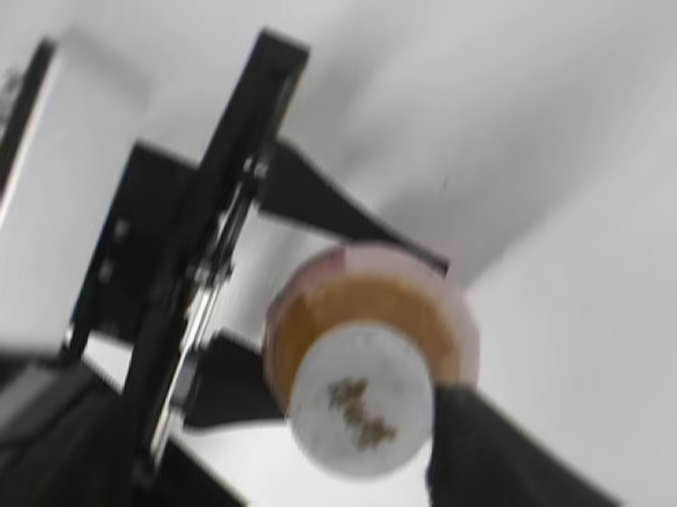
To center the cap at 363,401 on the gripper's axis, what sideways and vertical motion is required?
1.6 cm right and 0.1 cm up.
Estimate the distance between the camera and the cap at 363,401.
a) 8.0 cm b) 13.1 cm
b
